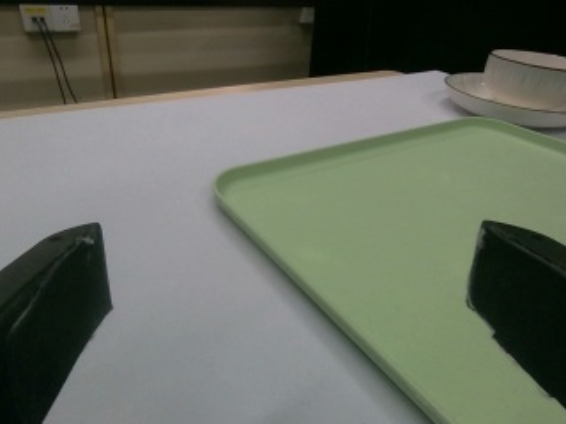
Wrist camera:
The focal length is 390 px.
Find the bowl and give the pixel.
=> 538,75
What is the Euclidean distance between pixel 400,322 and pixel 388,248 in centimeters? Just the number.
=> 6.2
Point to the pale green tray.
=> 405,202
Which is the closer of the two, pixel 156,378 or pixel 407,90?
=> pixel 156,378
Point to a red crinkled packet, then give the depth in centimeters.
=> Red crinkled packet not visible.
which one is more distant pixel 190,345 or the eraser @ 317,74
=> Not visible.
